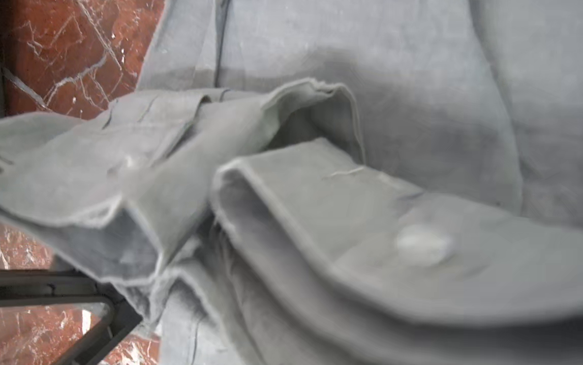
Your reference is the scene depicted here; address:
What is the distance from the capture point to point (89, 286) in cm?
10.6

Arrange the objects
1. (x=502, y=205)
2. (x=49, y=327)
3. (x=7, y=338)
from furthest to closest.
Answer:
(x=7, y=338) > (x=49, y=327) > (x=502, y=205)

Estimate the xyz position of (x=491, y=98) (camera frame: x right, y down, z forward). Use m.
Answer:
(0.066, -0.025, 0.134)

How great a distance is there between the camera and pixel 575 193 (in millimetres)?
125

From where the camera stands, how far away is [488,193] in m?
0.135

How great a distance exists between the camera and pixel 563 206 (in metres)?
0.126

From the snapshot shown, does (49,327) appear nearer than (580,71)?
No

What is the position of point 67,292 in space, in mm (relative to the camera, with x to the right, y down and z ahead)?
(-76, 34, 102)

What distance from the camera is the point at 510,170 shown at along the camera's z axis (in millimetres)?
133

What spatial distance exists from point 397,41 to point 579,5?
0.052m

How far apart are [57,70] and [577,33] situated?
318mm

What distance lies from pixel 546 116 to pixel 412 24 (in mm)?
53

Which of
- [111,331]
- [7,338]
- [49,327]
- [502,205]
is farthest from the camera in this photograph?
[7,338]

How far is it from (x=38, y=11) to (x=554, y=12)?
34.8 centimetres

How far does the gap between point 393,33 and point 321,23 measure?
30 millimetres

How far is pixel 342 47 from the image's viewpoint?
0.500ft

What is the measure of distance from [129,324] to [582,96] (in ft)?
0.539

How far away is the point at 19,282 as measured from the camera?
9.4cm

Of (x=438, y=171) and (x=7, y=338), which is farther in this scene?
(x=7, y=338)

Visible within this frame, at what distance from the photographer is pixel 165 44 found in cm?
19.1

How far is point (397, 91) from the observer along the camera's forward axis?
142 mm

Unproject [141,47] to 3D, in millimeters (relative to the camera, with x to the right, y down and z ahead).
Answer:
(-104, -85, 234)

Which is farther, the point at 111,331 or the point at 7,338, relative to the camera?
the point at 7,338
